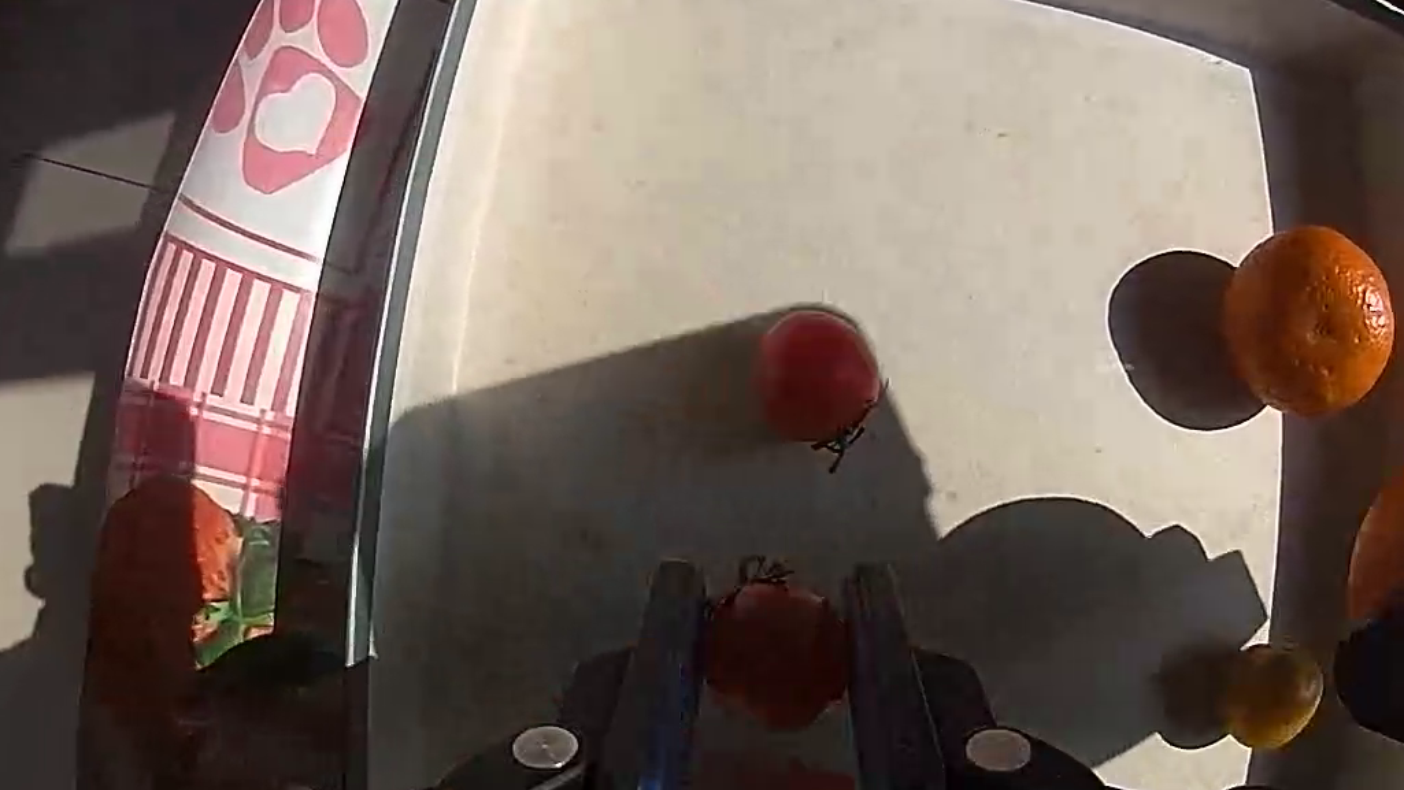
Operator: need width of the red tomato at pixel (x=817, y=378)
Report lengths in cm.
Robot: 2.1 cm
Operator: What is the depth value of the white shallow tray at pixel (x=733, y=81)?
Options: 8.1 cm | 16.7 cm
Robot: 16.7 cm
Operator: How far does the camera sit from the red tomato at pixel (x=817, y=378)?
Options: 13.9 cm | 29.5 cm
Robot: 13.9 cm
